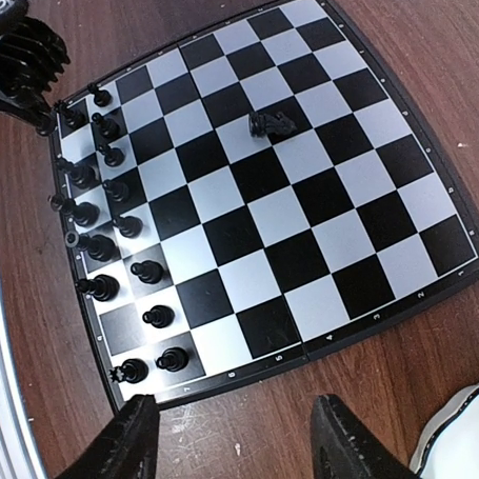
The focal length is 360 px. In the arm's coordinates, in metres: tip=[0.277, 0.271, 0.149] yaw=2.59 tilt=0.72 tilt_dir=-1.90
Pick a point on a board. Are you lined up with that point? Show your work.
Board: at (301, 241)
Where the gripper would land if it went straight down: (272, 367)
Error right in the image ~ 0.021 m
Error up in the image ~ 0.078 m
Image right, in the arm's axes = (cos(yaw), sin(yaw)) = (cos(2.59), sin(2.59)) = (-0.852, 0.524)
Image up, in the arm's axes = (-sin(yaw), cos(yaw)) = (-0.524, -0.852)
Move = error right * image right + error up * image up = 0.021 * (-0.852, 0.524) + 0.078 * (-0.524, -0.852) = (-0.059, -0.055) m
Target = tip + move = (0.277, 0.271) + (-0.059, -0.055) = (0.218, 0.216) m
Distance to move = sqrt((-0.059)**2 + (-0.055)**2) = 0.081 m
Lined up (within 0.02 m)? 0.081 >= 0.02, so no
